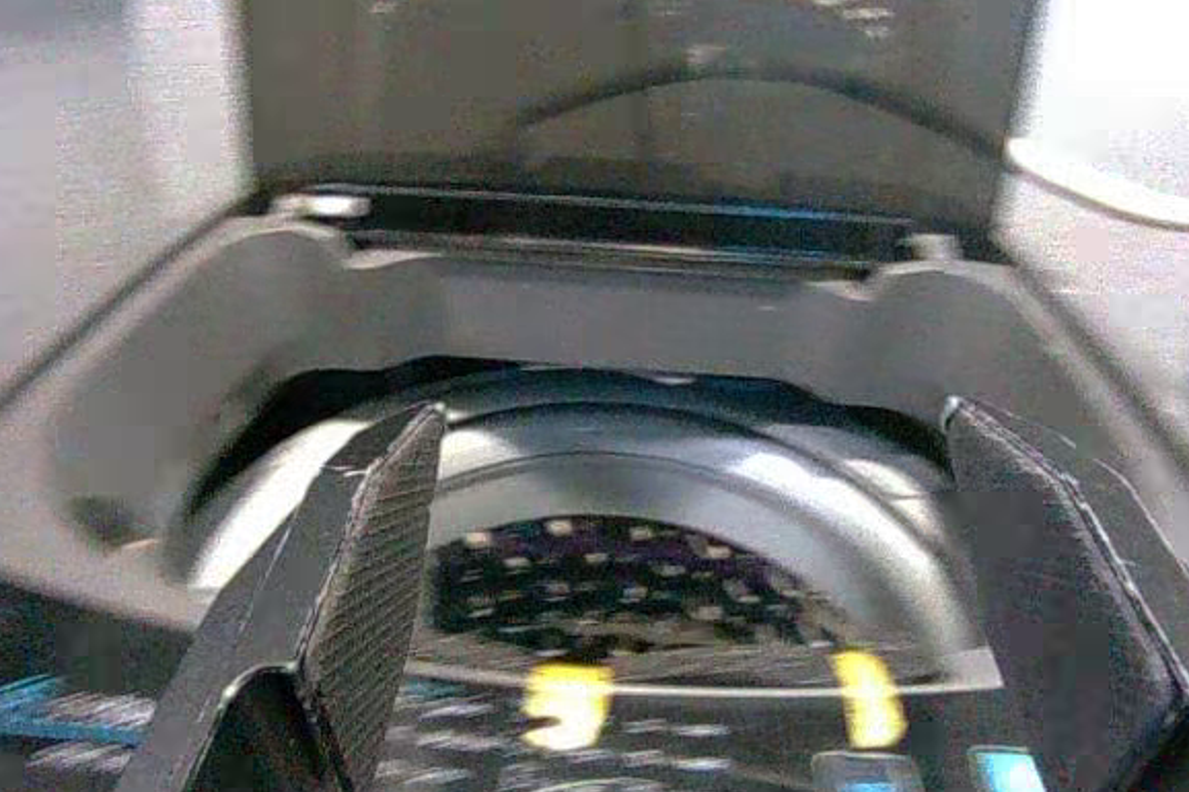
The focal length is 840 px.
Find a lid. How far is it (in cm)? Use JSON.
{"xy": [776, 19], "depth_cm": 44.4}
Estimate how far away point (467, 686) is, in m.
0.211
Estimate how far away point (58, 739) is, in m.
0.204
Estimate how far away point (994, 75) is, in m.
0.441
